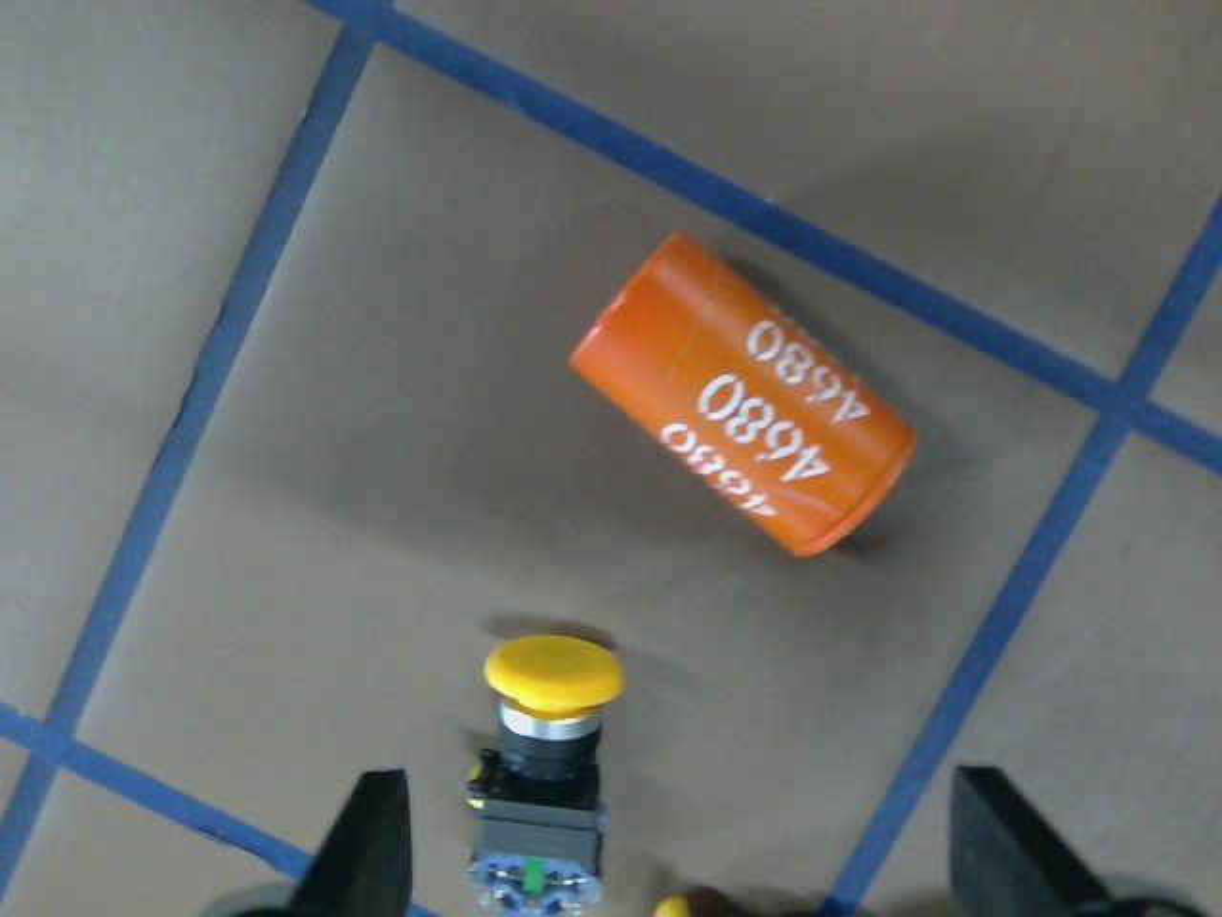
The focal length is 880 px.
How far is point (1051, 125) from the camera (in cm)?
24.4
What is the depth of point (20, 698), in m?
0.269
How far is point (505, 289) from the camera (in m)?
0.252
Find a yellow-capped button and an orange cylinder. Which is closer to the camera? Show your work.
Yellow-capped button: at (548, 673), depth ≈ 23.7 cm
Orange cylinder: at (728, 383), depth ≈ 20.9 cm
Comparison: 20.9 < 23.7
Closer: orange cylinder
